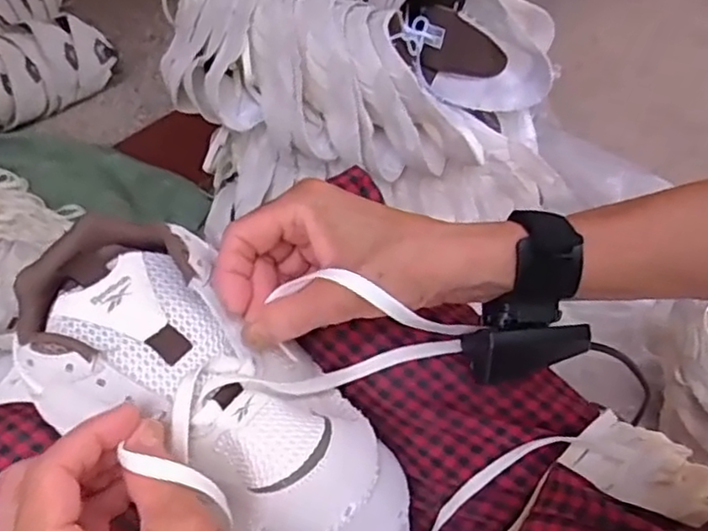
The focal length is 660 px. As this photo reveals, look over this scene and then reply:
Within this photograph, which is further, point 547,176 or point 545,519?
point 547,176

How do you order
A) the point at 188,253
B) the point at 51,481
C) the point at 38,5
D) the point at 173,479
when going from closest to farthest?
the point at 51,481, the point at 173,479, the point at 188,253, the point at 38,5

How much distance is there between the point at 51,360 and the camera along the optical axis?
1.045ft

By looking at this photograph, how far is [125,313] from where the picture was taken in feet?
1.100

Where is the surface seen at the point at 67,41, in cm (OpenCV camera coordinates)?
(-49.5, -38.7, 119.9)

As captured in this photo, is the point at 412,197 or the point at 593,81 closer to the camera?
the point at 412,197

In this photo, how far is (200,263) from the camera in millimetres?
351

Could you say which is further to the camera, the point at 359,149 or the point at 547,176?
the point at 547,176

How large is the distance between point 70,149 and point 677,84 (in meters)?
1.079

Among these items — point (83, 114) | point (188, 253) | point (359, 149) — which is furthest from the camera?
point (83, 114)

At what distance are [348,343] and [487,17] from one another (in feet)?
1.834

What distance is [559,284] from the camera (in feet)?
1.130

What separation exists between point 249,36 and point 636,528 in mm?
640

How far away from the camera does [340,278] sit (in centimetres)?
32.0

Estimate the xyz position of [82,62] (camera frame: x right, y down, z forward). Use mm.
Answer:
(-475, -356, 1212)

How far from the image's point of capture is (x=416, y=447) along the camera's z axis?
0.383 meters

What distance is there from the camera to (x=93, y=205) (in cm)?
104.3

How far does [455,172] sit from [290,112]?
0.213m

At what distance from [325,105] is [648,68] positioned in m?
0.794

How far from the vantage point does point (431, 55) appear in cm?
86.1

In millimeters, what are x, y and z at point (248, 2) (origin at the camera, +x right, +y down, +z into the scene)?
(-114, -287, 745)

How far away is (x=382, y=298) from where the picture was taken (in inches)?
12.60

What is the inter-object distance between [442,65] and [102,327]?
25.64 inches
